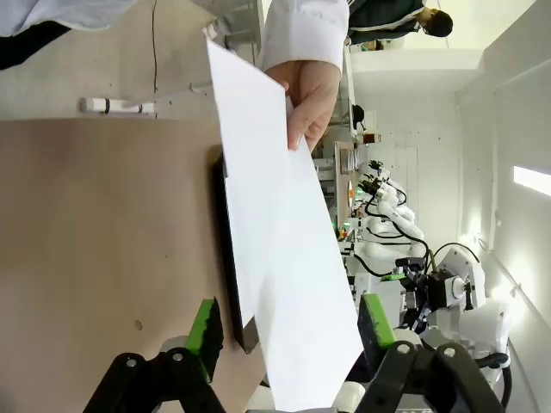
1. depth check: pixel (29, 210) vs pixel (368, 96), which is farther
Pixel (368, 96)
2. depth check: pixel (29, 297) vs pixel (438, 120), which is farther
Pixel (438, 120)
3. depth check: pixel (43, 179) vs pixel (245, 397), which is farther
Pixel (245, 397)
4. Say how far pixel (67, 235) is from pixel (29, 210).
0.048 m
